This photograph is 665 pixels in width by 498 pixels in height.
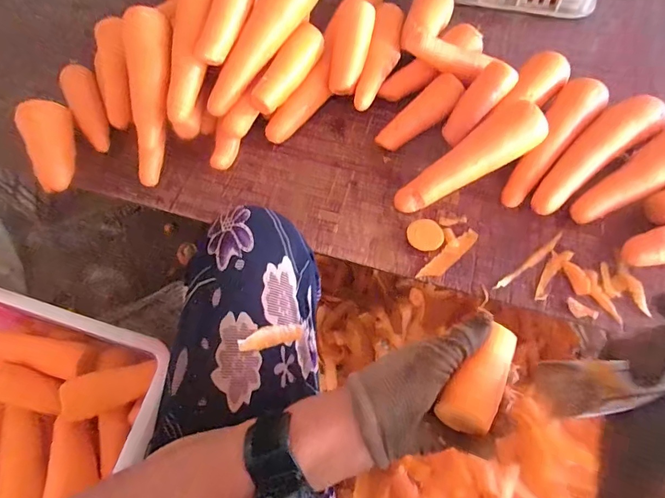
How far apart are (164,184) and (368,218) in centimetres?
26.8

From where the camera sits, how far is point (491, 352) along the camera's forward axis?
33.2cm

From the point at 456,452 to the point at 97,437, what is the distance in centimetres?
42.7

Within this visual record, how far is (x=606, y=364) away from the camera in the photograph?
27.9 cm

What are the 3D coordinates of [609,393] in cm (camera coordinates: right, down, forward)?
(18.1, 9.4, 27.2)

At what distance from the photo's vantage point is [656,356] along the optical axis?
265 mm

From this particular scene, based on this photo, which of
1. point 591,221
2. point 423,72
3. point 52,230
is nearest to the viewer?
point 591,221

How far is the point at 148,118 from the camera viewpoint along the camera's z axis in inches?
19.90

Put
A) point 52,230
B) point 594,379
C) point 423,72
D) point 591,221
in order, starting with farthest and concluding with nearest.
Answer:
point 52,230
point 423,72
point 591,221
point 594,379

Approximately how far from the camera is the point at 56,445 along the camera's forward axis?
0.502m

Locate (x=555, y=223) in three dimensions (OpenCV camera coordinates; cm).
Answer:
(26.9, -3.1, 49.7)

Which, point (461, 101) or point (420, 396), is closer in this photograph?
point (420, 396)

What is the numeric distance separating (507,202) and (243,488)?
411 millimetres

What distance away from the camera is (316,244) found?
1.632 ft

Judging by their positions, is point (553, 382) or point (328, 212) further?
point (328, 212)

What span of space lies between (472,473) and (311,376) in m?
0.190

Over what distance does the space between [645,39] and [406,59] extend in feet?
1.243

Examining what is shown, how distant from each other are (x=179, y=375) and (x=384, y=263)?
0.248 metres

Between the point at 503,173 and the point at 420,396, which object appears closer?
the point at 420,396

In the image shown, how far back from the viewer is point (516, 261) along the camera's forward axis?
1.560ft

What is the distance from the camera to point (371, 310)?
57.7 centimetres

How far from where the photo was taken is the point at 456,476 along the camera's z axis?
41.2 centimetres

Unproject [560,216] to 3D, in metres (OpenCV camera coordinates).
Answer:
(0.276, -0.040, 0.499)
